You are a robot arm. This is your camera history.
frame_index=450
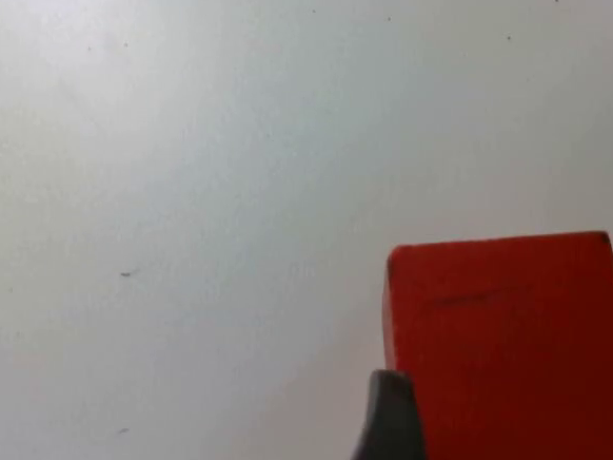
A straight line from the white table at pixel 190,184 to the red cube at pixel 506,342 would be 0.119 m long.
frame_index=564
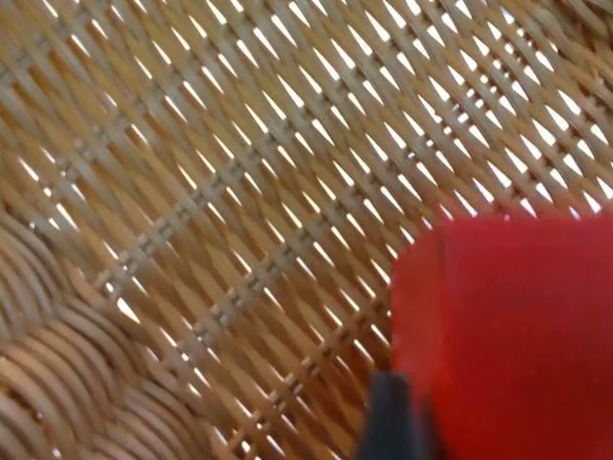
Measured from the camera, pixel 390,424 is 0.094 m away.
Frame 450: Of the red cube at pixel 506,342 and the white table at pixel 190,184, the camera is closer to the red cube.
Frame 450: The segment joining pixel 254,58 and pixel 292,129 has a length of 0.032 m.
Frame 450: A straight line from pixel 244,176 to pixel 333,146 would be 0.031 m long.
